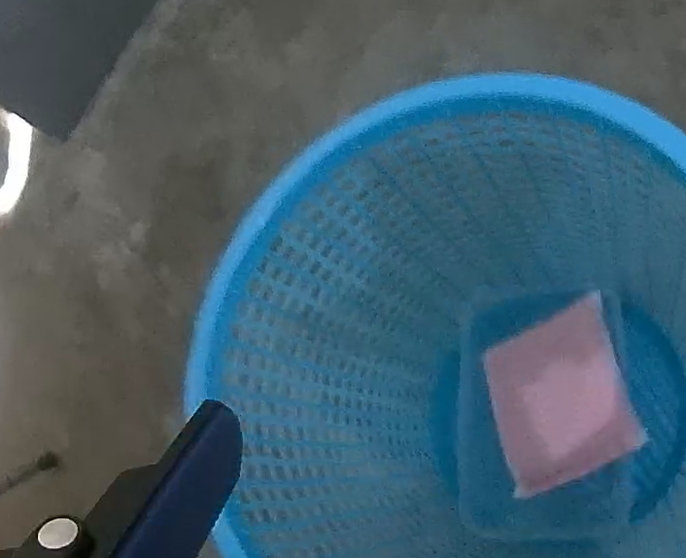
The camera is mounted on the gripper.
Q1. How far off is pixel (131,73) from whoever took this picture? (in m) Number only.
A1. 0.845

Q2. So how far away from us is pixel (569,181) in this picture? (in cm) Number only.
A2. 26.7

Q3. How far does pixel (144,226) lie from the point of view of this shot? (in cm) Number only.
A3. 68.5

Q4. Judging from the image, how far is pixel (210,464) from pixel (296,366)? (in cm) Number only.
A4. 21.6

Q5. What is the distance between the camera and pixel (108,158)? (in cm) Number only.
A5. 79.0

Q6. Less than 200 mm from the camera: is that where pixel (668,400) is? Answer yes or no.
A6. no

